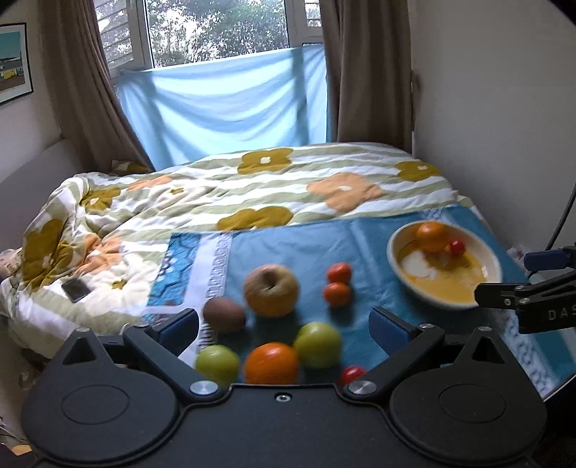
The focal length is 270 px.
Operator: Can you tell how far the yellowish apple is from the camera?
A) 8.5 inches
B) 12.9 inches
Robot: B)
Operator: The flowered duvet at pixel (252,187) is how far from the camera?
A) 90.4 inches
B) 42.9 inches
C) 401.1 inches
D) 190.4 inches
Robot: B)
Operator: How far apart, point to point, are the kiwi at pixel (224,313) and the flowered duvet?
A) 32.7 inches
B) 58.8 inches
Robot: A)
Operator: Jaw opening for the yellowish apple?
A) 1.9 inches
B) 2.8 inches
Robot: B)
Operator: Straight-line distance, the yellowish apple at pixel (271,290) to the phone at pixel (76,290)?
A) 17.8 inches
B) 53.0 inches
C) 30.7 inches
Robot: C)
